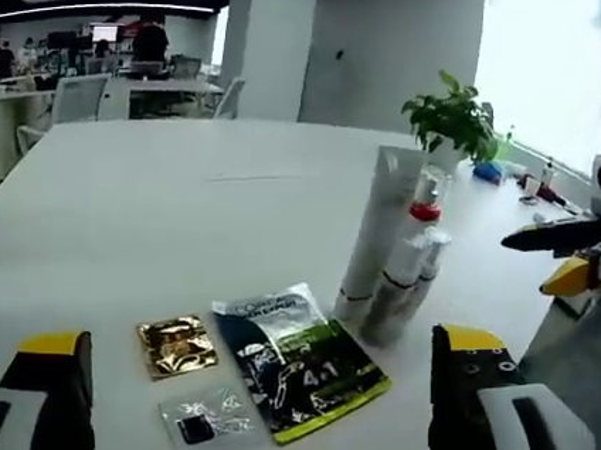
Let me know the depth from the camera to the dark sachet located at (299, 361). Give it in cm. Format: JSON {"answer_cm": 25.6}
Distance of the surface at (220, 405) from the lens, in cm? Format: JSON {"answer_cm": 20.3}
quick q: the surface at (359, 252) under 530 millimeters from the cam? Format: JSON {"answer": true}
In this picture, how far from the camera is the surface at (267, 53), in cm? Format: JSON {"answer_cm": 268.2}
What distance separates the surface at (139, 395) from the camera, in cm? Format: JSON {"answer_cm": 18.8}
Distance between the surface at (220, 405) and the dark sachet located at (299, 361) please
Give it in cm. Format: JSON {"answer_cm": 8.3}
